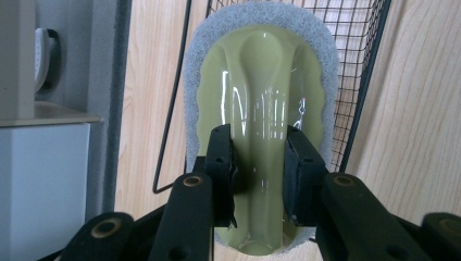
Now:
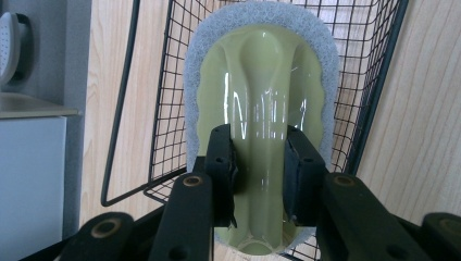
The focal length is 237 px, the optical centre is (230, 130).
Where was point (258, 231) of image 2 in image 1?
moved
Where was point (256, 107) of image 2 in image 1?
moved
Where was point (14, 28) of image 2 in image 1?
[45, 42]
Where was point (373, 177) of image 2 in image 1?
[367, 176]
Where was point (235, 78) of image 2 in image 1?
moved
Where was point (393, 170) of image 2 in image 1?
[383, 169]
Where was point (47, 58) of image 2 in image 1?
[73, 68]
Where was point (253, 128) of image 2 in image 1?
moved
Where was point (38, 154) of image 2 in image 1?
[65, 158]
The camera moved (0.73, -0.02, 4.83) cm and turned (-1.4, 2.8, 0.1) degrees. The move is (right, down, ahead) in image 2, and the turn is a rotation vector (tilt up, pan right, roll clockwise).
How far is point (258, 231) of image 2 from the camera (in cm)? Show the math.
Same point in image 1: it moved, so can't triangulate
Depth ≈ 9.2 cm
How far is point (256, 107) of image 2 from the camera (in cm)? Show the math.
Same point in image 1: it moved, so can't triangulate
Depth ≈ 8.8 cm
